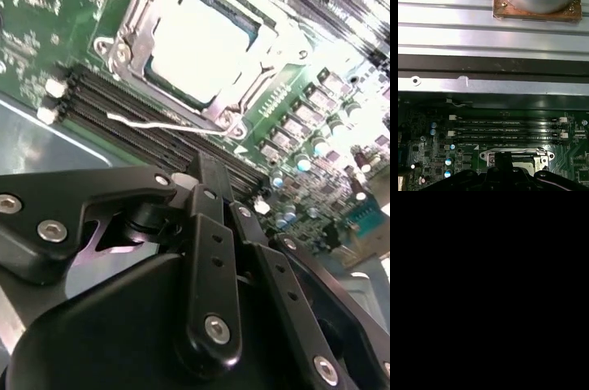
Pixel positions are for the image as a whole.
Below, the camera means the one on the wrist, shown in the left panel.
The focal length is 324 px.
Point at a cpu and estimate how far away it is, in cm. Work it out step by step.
Position in the image: (196, 48)
Endpoints: (159, 22), (235, 77)
Apparent span = √((235 − 159)² + (77 − 22)²) = 94 px
Actual span ≈ 4.9 cm
Depth = focal length × actual span / apparent span = 324 × 4.9 / 94 = 16.9 cm
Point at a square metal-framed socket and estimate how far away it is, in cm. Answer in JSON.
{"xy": [245, 89], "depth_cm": 17.9}
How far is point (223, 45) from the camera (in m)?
0.16
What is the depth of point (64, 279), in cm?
7.5
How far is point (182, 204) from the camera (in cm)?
11.4
